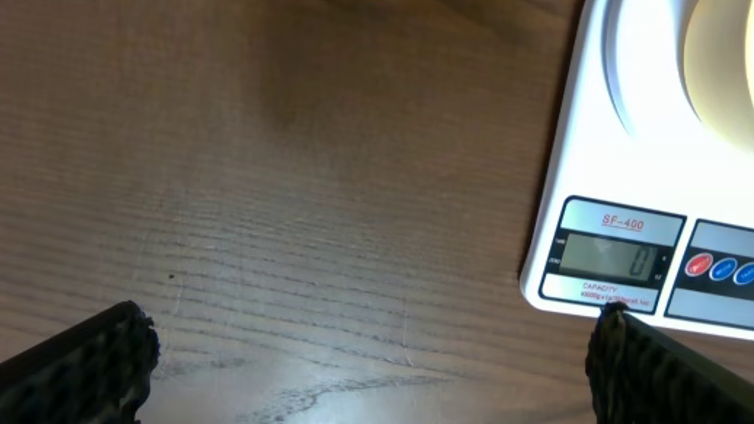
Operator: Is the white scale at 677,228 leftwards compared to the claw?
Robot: no
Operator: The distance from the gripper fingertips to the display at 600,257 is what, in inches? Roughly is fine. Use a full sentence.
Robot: The distance separating the display at 600,257 from the fingertips is 7 in.
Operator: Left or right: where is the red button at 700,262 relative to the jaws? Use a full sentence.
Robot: Horizontally, the red button at 700,262 is offset from the gripper to the right.
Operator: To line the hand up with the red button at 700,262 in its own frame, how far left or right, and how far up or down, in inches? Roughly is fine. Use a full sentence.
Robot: Aligning the claw with the red button at 700,262 in the gripper frame takes 7 in to the right and 3 in down.
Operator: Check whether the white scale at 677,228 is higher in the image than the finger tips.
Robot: Yes.
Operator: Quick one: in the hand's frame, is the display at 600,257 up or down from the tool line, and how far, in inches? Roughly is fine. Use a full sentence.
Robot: For the arm to point straight at the display at 600,257, its up/down shift in gripper coordinates is 3 in down.
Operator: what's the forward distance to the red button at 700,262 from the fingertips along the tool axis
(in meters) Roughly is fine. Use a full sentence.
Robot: The along-axis distance from the fingertips to the red button at 700,262 works out to 0.13 m.
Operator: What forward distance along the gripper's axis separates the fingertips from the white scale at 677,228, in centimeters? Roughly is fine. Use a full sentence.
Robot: Depth-wise, along the approach, the white scale at 677,228 lies in front of the fingers by 13 cm.
